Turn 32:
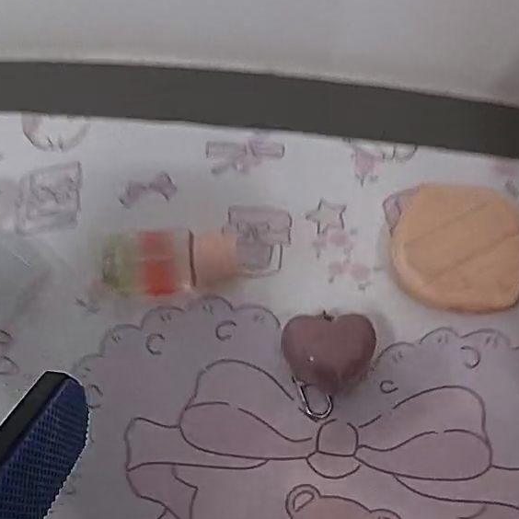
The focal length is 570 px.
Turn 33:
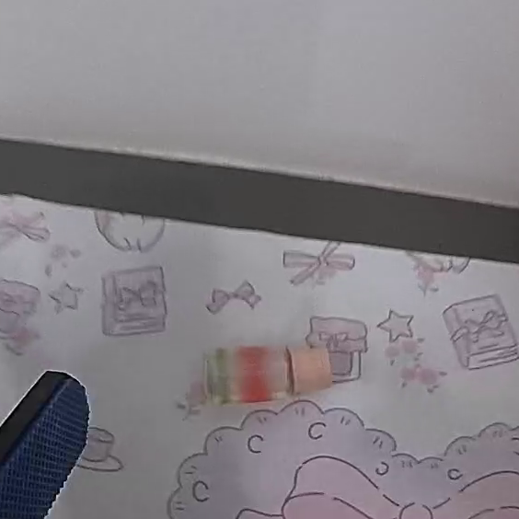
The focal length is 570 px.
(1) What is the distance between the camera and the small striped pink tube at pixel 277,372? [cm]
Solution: 25.9
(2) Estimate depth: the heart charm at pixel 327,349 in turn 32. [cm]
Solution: 20.7
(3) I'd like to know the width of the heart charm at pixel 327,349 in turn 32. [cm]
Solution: 3.4
